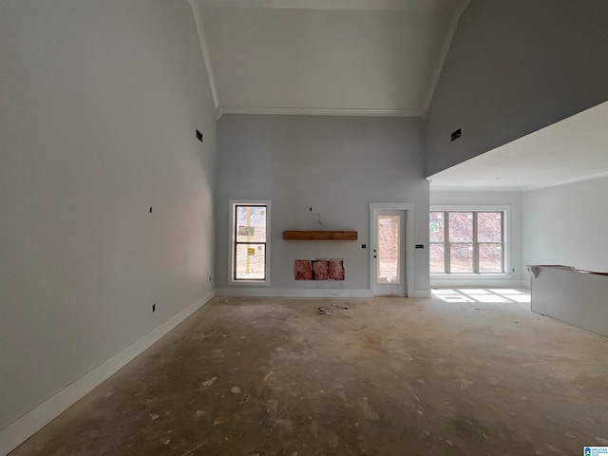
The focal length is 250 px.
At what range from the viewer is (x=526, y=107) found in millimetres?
2926

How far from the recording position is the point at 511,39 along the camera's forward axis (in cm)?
310

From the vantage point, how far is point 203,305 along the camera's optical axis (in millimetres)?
4801

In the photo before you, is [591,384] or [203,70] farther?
[203,70]

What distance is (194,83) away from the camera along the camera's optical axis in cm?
430

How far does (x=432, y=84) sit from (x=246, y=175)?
424 centimetres

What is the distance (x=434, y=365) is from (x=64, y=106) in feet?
13.4

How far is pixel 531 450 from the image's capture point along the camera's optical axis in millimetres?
1597

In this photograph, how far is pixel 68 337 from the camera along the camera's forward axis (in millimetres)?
2016

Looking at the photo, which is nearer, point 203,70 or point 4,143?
point 4,143

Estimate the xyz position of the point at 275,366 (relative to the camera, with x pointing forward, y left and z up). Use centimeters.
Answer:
(260, 29, -142)

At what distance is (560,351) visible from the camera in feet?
10.0

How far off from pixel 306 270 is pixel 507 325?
3.55 metres

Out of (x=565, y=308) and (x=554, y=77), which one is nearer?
(x=554, y=77)

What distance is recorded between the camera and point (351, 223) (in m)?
5.61

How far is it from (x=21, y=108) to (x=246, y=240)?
4.18 meters

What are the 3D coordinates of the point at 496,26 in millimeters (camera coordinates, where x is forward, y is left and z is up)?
(3344, -2546, 2672)

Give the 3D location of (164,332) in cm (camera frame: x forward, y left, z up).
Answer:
(344, 190, -142)

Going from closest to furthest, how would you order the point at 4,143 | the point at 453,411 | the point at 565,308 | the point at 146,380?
the point at 4,143 → the point at 453,411 → the point at 146,380 → the point at 565,308

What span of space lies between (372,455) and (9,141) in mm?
2978

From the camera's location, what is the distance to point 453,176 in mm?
5324

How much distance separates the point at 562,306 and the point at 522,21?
13.8 ft

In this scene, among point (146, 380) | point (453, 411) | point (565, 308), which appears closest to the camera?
point (453, 411)
